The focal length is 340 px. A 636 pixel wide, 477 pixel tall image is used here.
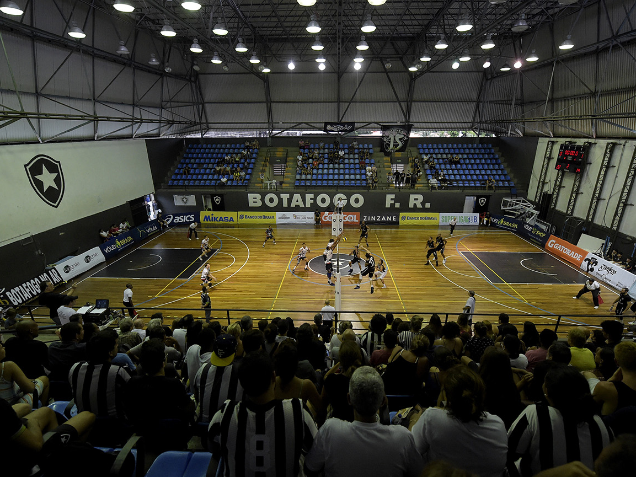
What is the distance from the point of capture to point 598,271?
16.9 meters

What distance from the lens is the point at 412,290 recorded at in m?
15.6

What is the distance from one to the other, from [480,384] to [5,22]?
19.8 metres

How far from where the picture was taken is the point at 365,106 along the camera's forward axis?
30.8 metres

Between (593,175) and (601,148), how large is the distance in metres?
1.54

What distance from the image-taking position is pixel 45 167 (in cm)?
1754

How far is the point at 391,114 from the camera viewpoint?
31.2m

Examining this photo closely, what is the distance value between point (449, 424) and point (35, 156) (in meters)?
21.4

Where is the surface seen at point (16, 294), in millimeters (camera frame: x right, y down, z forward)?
(-12856, 2396, 14792)

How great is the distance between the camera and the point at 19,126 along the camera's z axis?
52.8ft

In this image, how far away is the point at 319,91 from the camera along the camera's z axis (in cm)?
3046

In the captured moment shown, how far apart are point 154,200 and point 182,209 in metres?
2.28

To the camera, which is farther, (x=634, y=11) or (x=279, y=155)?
(x=279, y=155)

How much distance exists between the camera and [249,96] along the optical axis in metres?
30.9

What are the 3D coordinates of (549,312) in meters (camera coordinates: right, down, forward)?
(9.10, 2.90, 13.45)

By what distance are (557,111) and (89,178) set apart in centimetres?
2978

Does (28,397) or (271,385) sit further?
(28,397)

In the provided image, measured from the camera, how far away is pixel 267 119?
3161cm

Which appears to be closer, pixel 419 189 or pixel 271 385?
pixel 271 385

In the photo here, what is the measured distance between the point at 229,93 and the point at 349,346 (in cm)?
3190

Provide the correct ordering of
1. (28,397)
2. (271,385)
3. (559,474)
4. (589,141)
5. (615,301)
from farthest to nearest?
(589,141) → (615,301) → (28,397) → (271,385) → (559,474)

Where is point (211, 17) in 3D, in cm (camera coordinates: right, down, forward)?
(-455, -945, 1476)

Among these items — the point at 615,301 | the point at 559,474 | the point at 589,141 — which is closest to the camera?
the point at 559,474
